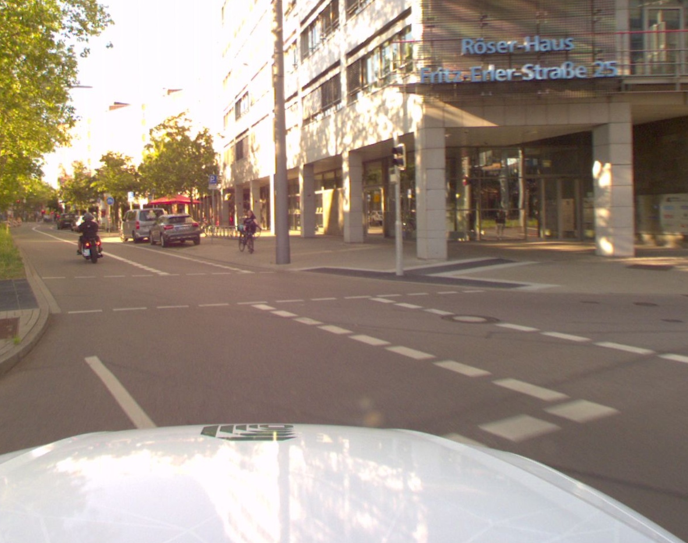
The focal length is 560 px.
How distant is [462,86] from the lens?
17.0 metres

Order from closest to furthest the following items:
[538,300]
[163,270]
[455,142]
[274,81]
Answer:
[538,300] < [163,270] < [274,81] < [455,142]

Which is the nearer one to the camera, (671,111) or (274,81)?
(274,81)

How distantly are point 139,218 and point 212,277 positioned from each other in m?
19.9

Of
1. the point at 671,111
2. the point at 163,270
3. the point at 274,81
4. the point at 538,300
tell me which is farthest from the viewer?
the point at 671,111

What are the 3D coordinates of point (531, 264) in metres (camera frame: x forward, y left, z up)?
(14.70, -4.31, 0.24)

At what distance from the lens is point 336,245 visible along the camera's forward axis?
1938cm

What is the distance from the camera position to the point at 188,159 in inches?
1555

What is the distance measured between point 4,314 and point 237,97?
133ft

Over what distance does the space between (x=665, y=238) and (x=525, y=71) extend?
829cm

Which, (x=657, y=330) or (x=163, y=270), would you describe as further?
(x=163, y=270)

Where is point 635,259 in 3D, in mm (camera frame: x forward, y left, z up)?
(15625, -6987, 408)

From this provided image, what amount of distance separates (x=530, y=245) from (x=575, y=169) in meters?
6.69

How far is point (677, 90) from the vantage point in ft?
59.7

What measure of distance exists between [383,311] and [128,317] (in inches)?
130

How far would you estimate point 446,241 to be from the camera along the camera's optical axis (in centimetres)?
2001

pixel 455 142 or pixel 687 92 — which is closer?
pixel 687 92

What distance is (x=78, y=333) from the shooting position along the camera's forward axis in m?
5.82

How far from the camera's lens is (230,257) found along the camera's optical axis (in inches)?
670

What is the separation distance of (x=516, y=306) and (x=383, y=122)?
12.2 metres

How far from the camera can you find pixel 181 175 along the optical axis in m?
40.0

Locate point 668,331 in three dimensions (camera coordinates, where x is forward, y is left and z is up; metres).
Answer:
(7.02, -3.41, -0.59)

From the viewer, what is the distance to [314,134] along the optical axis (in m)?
26.1
